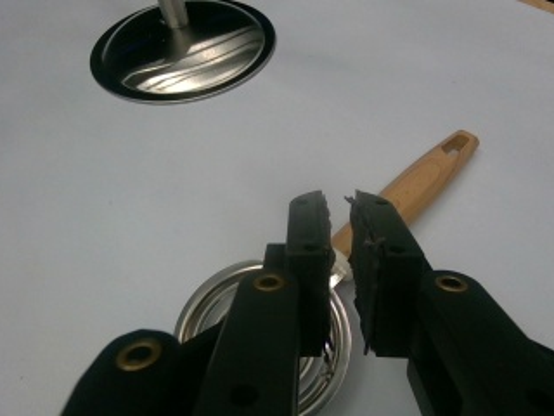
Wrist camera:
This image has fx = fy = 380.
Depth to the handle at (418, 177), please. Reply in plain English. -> Somewhere near 19.2 centimetres.
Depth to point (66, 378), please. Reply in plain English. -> Somewhere near 16.6 centimetres.
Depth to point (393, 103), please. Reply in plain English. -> Somewhere near 25.2 centimetres.
